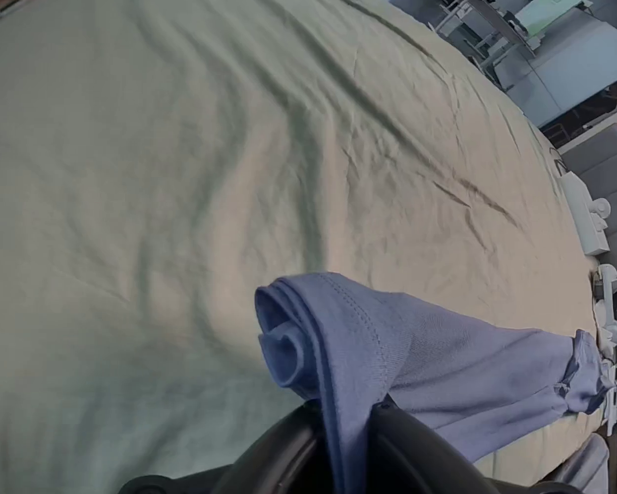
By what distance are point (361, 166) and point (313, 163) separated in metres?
0.053

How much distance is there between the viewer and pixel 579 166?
0.795m

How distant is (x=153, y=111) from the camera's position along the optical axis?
7.71 inches

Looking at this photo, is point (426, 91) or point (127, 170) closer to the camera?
point (127, 170)

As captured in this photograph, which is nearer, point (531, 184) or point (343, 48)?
point (343, 48)

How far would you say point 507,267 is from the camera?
319 mm

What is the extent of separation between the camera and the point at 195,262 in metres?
0.173

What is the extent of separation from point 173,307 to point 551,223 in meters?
0.728

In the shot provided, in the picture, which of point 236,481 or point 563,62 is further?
point 563,62

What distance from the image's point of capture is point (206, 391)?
0.147 m

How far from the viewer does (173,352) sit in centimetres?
14.9

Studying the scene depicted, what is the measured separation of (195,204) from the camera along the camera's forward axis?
185mm

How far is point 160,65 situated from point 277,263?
0.737 feet

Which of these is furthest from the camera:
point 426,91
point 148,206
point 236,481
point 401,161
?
point 426,91

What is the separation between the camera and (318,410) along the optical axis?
0.082 meters

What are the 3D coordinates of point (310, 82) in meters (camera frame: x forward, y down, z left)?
(0.283, -0.182, 0.004)

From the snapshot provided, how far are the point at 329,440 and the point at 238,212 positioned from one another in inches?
6.23

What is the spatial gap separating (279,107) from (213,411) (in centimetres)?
25.0

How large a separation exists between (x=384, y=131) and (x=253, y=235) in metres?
0.204

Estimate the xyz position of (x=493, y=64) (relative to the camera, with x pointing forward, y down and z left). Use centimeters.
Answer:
(303.8, -287.3, -260.6)

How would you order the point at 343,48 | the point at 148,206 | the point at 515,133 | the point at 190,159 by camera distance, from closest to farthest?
1. the point at 148,206
2. the point at 190,159
3. the point at 343,48
4. the point at 515,133

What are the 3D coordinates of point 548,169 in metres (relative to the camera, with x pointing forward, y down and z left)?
(0.650, -0.270, -0.745)

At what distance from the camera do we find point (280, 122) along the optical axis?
0.795 feet
